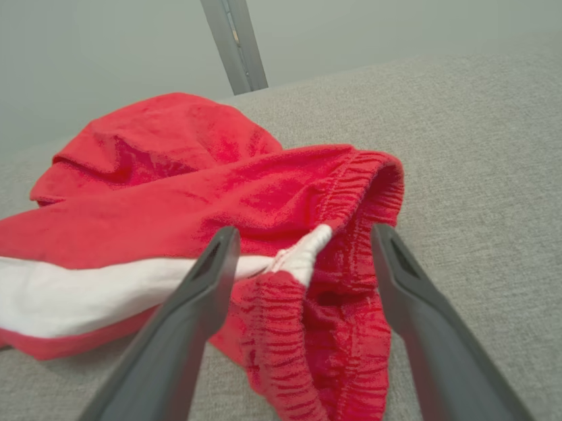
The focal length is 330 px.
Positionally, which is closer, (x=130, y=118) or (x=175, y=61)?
(x=130, y=118)

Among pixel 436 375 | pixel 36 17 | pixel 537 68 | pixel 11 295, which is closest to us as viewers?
pixel 436 375

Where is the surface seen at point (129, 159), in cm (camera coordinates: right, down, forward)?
(-9.5, -3.2, 21.2)

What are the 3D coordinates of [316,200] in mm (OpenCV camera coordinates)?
(14, -4, 134)

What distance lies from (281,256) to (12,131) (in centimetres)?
83.8

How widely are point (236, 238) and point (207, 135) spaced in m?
0.115

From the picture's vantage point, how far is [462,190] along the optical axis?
0.600 ft

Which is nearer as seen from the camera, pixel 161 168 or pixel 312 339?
pixel 312 339

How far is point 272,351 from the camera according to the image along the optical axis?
10.1cm

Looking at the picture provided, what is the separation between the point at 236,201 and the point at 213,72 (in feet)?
1.953

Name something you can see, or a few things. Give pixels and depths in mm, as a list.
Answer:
- garment (184, 190): 157 mm

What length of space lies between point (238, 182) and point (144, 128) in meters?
0.091

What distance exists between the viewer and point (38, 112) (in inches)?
26.96

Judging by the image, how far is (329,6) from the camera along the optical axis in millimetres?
590

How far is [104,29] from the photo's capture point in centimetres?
59.7

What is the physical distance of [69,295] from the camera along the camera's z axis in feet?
0.476

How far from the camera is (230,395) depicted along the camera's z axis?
5.33 inches

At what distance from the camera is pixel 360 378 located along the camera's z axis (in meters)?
0.115
